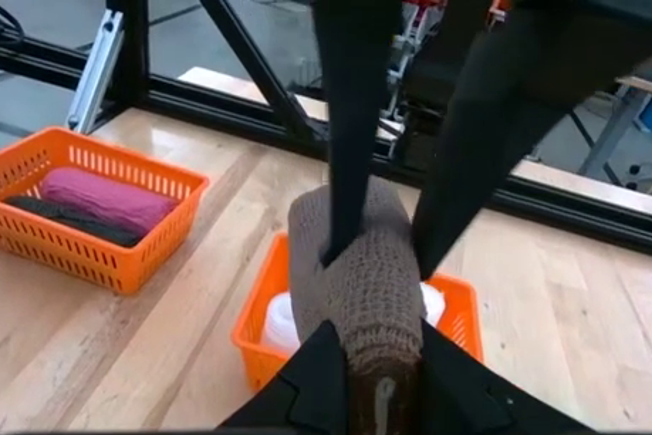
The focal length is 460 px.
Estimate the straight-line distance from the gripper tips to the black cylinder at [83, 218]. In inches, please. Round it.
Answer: Distance is 12 inches.
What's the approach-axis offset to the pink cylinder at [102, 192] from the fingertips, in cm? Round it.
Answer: Roughly 27 centimeters ahead of the tips.
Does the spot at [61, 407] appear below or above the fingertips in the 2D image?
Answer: The spot at [61, 407] appears below the fingertips in the 2D image.
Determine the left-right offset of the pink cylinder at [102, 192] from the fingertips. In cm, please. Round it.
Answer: Maybe 19 centimeters to the left.
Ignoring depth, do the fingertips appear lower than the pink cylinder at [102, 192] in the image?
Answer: Yes.
